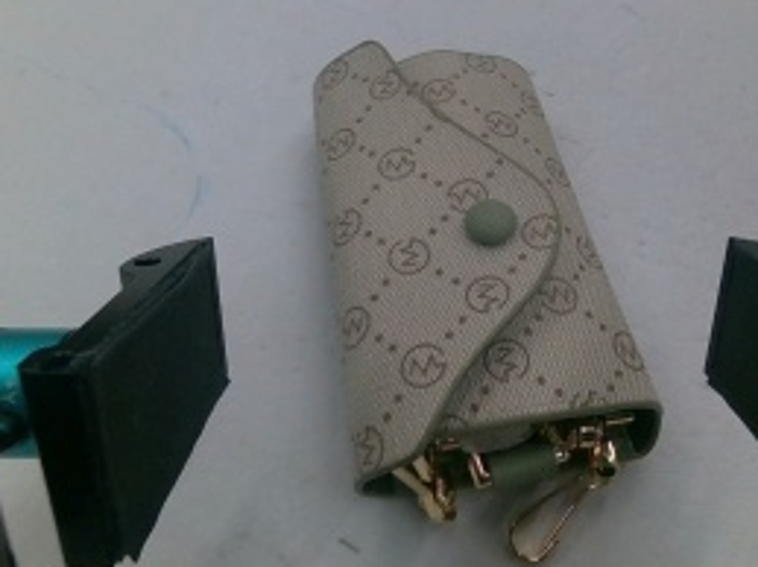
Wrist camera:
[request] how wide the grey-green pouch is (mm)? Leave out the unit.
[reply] 54
